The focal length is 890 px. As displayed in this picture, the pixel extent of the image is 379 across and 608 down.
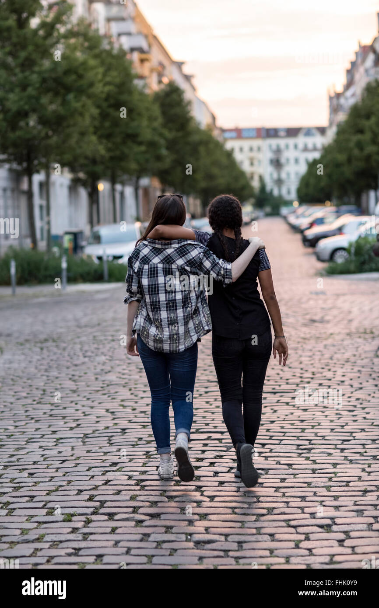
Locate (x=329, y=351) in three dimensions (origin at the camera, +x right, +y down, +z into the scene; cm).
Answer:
(176, 59, 1112)

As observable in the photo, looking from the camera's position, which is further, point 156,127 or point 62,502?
point 156,127

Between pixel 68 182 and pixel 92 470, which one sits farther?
pixel 68 182

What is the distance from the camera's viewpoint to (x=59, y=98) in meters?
26.3

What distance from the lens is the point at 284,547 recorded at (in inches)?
167

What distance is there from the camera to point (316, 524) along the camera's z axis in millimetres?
4590

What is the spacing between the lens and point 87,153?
94.6 ft

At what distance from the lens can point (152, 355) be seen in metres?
5.37

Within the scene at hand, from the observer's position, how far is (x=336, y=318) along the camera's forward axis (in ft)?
47.9

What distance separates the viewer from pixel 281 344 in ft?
17.7

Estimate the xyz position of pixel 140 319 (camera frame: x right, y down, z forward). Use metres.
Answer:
(-0.30, 0.09, 5.36)

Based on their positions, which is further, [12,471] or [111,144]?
[111,144]

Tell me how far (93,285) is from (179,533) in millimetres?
19325

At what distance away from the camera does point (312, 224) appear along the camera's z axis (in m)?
42.6

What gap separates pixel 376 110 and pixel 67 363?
4414cm

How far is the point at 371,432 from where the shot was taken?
6699mm

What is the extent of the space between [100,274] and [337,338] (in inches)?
522

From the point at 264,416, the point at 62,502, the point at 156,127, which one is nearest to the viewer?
the point at 62,502

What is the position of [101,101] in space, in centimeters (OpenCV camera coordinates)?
(-359, -828, 3619)

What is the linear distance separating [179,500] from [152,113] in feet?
136

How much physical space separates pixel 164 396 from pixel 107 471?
2.38 ft

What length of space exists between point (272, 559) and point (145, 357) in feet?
5.59
